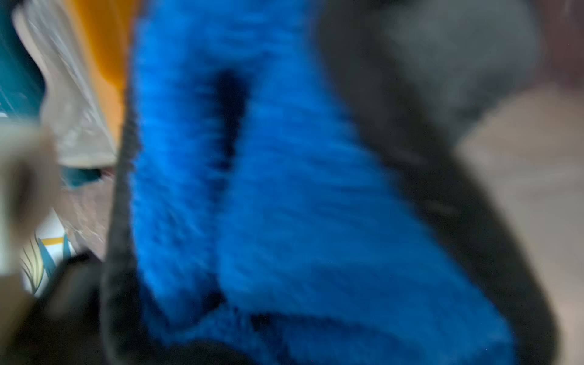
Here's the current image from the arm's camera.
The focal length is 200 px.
How far is pixel column 501, row 164 from where the picture was taken?
Answer: 97 mm, roughly.
Is the separation between pixel column 60, row 276 and the camera under 250 mm? Reply YES or NO.
Answer: YES
the depth at pixel column 511, row 122?
Answer: 91 mm or so.
Pixel column 78, row 200 and pixel column 60, row 276: distance?
Answer: It comes to 403 mm.
Depth to pixel column 517, row 192, please.
Answer: Roughly 97 mm.
Which sits in front relative to the camera, pixel column 293, row 304 or pixel column 96, row 51?
Answer: Pixel column 293, row 304 is nearer the lens.
